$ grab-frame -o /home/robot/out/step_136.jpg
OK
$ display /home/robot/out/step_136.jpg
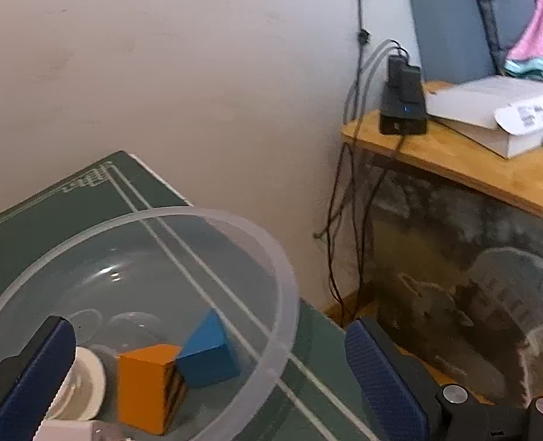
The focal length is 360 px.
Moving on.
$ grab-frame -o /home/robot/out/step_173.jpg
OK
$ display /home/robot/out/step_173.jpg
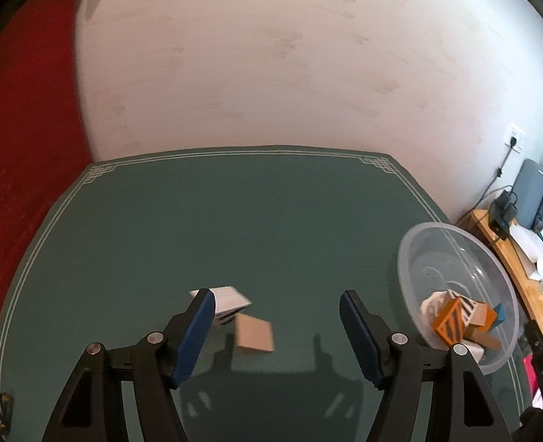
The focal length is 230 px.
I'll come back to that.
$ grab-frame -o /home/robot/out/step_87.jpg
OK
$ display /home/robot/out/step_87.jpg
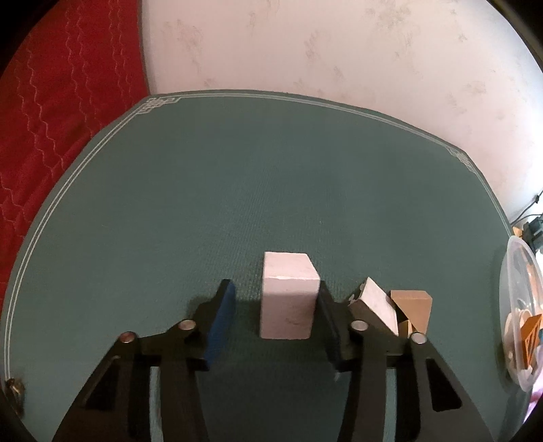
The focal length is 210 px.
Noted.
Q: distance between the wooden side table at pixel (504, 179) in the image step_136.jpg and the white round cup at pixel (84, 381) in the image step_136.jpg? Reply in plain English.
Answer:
roughly 54.4 centimetres
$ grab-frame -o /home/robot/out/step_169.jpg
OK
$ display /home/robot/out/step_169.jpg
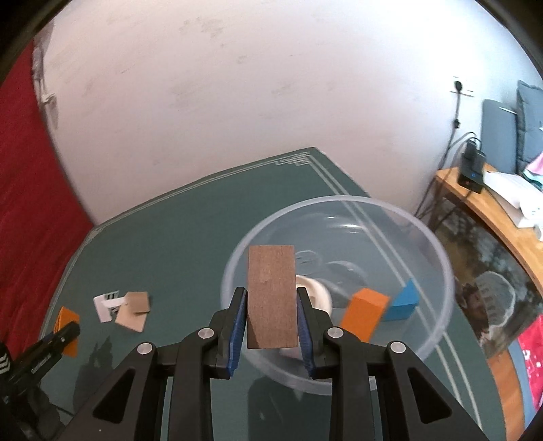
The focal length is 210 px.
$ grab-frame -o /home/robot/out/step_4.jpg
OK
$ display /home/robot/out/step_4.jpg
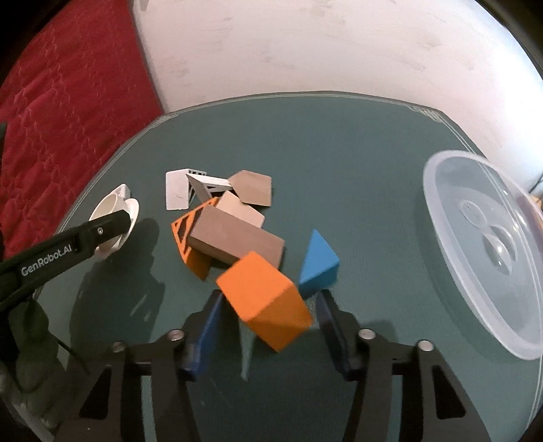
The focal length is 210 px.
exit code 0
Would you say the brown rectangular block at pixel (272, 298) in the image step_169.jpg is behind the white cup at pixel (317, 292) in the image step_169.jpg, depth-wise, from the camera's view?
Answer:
nope
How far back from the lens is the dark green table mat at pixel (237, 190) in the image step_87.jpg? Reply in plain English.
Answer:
Maybe 17.8 centimetres.
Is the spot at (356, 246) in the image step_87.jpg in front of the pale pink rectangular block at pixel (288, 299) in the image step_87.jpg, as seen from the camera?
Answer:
nope
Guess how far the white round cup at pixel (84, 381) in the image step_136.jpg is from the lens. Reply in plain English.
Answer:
Roughly 16.9 centimetres from the viewpoint.
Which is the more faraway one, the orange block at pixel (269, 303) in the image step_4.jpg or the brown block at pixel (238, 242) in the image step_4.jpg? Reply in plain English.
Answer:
Farther: the brown block
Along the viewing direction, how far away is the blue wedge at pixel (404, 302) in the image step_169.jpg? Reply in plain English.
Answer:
Its depth is about 14.0 centimetres.
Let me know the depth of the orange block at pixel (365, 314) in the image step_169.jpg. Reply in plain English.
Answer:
The depth is 15.2 centimetres.
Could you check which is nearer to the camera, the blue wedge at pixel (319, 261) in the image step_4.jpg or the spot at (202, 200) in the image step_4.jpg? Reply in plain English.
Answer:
The blue wedge at pixel (319, 261) in the image step_4.jpg is nearer the lens.
